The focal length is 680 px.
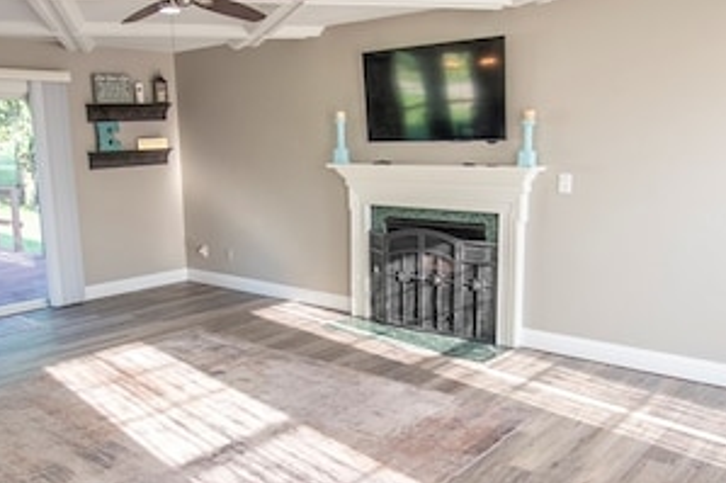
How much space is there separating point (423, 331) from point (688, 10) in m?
2.78

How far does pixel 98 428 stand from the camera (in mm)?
3555

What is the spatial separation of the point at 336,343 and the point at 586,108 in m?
2.37

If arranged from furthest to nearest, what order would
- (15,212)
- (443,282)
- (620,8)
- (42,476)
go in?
(15,212) > (443,282) > (620,8) > (42,476)

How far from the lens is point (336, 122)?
18.8 ft

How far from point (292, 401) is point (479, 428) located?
1079 millimetres

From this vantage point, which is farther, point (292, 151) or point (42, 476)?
point (292, 151)

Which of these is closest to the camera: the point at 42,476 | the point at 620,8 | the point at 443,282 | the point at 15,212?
the point at 42,476

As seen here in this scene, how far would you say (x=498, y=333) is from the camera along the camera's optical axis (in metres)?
4.92

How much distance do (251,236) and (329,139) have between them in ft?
4.52

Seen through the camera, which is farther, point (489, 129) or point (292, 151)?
point (292, 151)

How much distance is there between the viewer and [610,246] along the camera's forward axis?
443 cm

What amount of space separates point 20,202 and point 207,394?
3.33 m

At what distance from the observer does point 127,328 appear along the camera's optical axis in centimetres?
546

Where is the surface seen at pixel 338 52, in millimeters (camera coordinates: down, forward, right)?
(-1544, 5639, -210)

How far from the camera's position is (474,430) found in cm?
350

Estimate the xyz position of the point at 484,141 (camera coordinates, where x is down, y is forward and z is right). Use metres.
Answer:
(-0.70, 4.90, 0.85)

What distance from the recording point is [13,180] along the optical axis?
19.8 ft

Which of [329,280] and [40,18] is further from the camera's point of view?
[329,280]

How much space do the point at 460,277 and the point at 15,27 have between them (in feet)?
12.7

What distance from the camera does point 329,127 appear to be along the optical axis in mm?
5841

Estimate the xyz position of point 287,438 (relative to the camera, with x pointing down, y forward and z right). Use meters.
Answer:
(1.01, 3.43, -0.39)

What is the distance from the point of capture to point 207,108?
6736 mm
